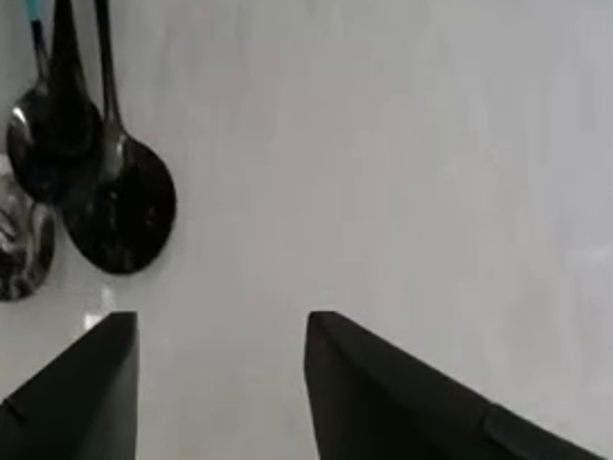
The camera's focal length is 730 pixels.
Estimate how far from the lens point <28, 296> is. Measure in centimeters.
Point <28, 296> sits about 21.9 centimeters away.

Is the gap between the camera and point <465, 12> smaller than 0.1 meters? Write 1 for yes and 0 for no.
0

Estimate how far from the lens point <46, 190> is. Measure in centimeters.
It's roughly 22.7 centimeters from the lens.

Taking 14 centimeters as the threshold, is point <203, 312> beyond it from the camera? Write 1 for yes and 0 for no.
1

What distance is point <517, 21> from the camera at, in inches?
I'd say 11.3 inches.

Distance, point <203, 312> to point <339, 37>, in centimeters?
Around 11.2 centimeters.

